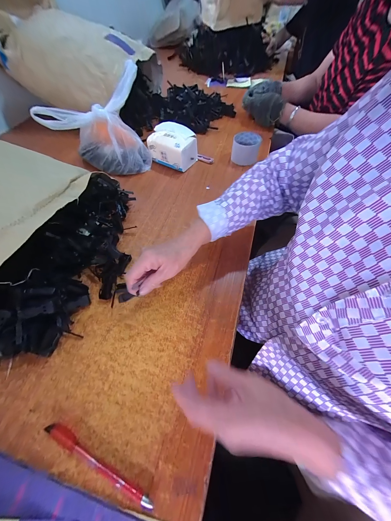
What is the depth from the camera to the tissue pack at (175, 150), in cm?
56.6
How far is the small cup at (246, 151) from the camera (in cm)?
57.7
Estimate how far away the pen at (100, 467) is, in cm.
24.0
